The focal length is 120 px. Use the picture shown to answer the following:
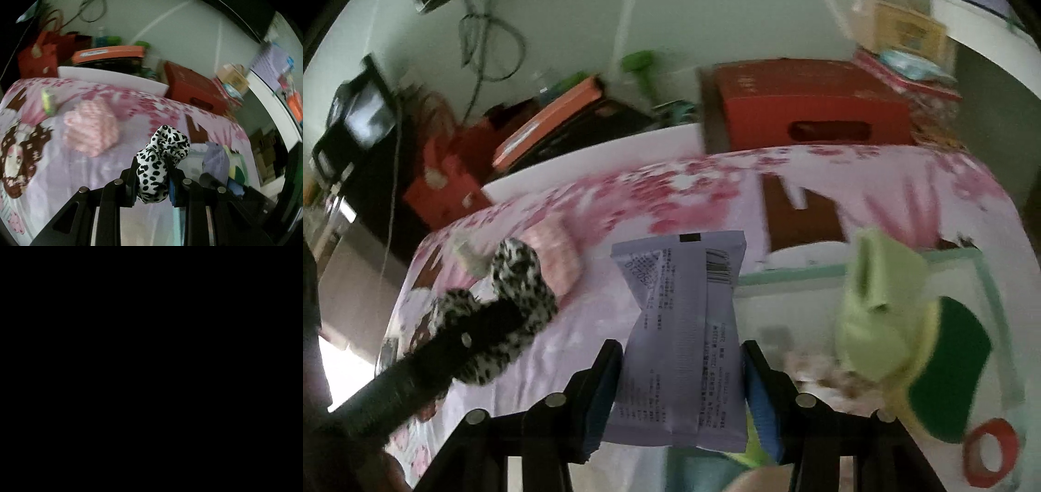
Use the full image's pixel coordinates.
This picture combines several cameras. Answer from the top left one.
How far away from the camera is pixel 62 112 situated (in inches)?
8.78

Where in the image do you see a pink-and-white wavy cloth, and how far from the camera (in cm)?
[90, 127], 20.5 cm

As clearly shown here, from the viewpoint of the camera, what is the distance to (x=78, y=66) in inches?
11.53

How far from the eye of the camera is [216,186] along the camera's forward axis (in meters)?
0.11

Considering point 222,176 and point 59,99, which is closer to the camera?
point 222,176

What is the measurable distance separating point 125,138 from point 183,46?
1.928ft

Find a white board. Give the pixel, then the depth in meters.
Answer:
(113, 79), 0.341 meters

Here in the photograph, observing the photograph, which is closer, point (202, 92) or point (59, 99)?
point (59, 99)

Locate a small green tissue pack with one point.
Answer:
(48, 103)

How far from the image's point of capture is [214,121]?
41.3cm

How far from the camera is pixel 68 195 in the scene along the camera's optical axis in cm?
13.9

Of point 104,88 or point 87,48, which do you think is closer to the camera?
point 104,88

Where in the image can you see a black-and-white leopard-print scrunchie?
(161, 157)

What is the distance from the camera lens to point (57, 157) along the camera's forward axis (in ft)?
0.54

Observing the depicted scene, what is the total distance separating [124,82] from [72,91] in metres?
0.17

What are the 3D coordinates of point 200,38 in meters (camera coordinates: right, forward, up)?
(0.273, 0.448, 0.506)

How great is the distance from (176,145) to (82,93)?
297 mm

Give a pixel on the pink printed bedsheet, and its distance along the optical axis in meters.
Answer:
(66, 166), 0.166 meters

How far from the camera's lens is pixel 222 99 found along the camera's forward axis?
1.708 feet

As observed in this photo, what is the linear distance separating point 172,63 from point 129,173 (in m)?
0.64

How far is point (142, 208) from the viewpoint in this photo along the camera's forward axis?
0.17 m

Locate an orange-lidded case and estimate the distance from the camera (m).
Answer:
(108,54), 0.276 m

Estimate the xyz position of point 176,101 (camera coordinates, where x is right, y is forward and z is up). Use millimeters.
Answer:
(90, 402, 101)
